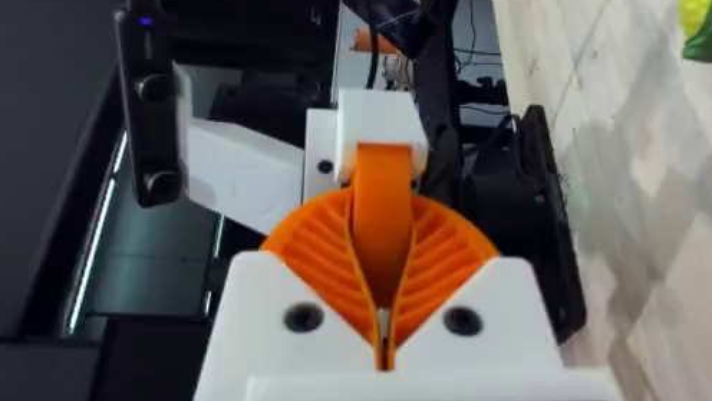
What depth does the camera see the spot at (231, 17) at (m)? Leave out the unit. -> 3.000
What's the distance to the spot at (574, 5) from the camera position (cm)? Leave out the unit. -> 39.7
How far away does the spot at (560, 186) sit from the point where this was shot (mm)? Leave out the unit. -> 406
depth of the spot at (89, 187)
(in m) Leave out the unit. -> 2.691
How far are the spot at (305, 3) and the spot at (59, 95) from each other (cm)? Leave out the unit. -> 143.3
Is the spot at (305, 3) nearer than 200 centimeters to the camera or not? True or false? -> false
